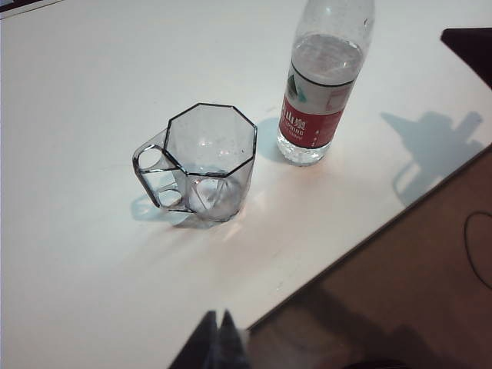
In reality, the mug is 0.100 meters wide.
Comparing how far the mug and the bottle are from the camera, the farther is the mug.
